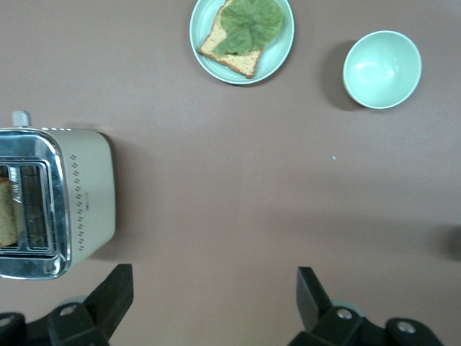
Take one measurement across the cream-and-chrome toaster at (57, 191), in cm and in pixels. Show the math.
True span ≈ 25.1 cm
Edge pixels: (57, 128), (57, 276)
Apparent span = 276 − 128 = 148 px
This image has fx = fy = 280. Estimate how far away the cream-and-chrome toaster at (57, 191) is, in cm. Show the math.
Depth = focal length × true span / apparent span = 280 × 25.1 / 148 = 47.5 cm
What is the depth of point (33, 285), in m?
0.659
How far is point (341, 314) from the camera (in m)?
0.104
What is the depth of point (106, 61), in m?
0.578
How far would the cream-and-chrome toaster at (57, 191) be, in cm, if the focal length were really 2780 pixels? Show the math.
Depth = focal length × true span / apparent span = 2780 × 25.1 / 148 = 471.5 cm
